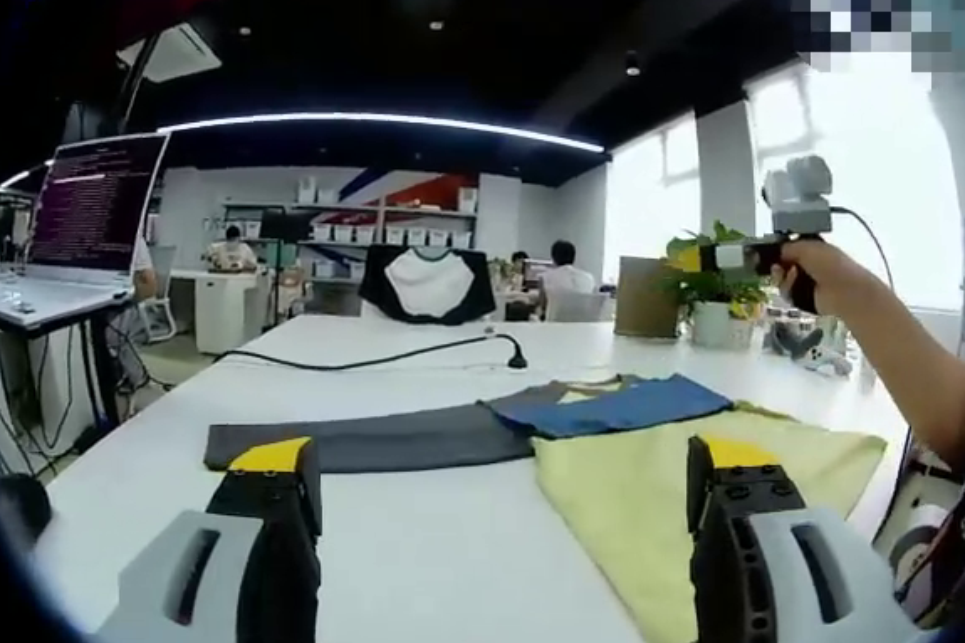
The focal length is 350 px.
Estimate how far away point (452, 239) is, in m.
5.253
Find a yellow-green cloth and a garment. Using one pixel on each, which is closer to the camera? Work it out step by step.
Yellow-green cloth: at (616, 484), depth ≈ 25.0 cm
Garment: at (415, 289), depth ≈ 120.2 cm
Depths: 25.0 < 120.2
Answer: yellow-green cloth
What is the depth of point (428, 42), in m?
2.331
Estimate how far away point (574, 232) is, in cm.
542.8
